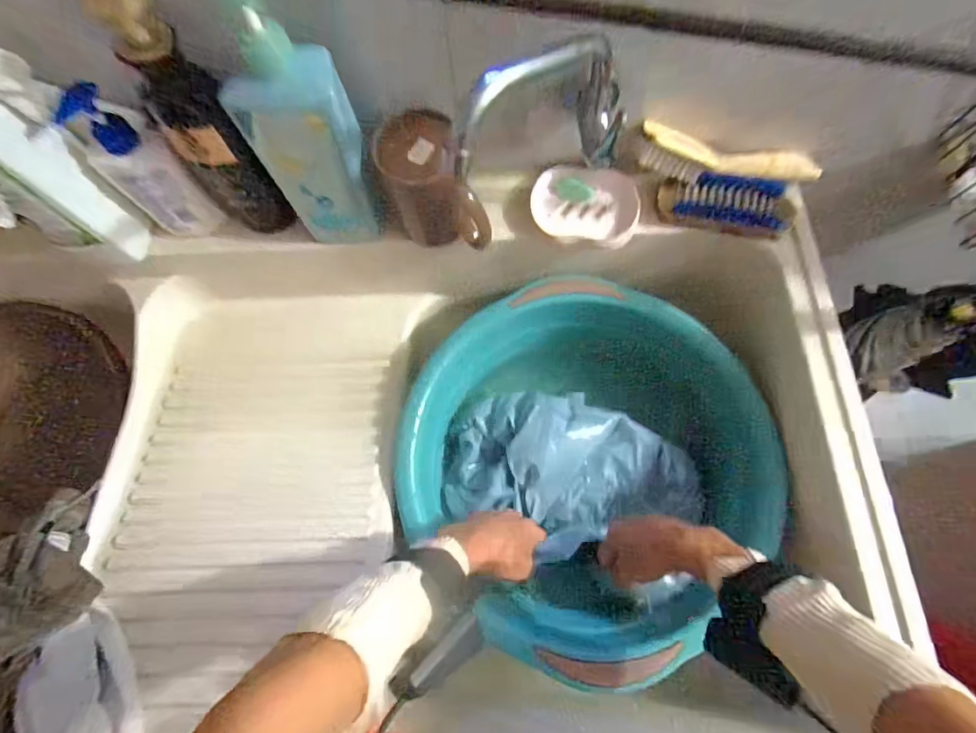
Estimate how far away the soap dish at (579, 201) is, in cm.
52.7
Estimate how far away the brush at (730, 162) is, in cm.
50.7
